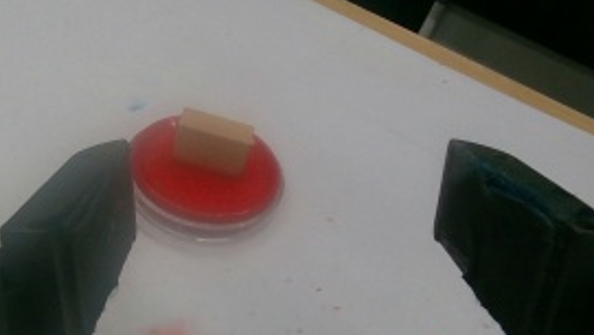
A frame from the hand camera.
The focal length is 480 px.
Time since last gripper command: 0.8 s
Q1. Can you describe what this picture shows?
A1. A small tan block rests on a round red object on a white table, with two dark gripper fingers at the left and right edges.

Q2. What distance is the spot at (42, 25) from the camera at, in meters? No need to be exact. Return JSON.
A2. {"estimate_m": 0.31}

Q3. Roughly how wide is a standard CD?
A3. About 12 centimetres

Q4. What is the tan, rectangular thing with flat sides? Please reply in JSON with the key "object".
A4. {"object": "block"}

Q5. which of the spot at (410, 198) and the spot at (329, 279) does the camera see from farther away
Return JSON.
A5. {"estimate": "spot at (410, 198)"}

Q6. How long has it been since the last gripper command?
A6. It has been 0.8 seconds since the last gripper command.

